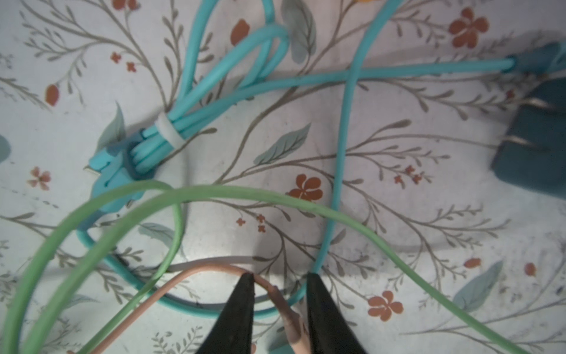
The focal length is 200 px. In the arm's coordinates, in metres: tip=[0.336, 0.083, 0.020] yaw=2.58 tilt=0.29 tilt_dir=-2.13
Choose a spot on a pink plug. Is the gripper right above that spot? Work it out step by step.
Pink plug: at (289, 315)
Where the gripper would land: (281, 272)
Error right in the picture: about 0.004 m
Error up in the picture: about -0.013 m
Picture right, in the arm's axes = (cos(yaw), sin(yaw)) = (cos(2.58), sin(2.58)) = (-0.846, 0.533)
Picture up, in the arm's axes = (-sin(yaw), cos(yaw)) = (-0.533, -0.846)
Move = error right * picture right + error up * picture up = 0.004 * (-0.846, 0.533) + (-0.013) * (-0.533, -0.846) = (0.004, 0.013) m
Goal = tip + move = (0.336, 0.083) + (0.004, 0.013) = (0.340, 0.096) m
Length of the move = sqrt(0.004^2 + 0.013^2) = 0.014 m
Lined up (within 0.02 m)? 0.014 < 0.02, so yes
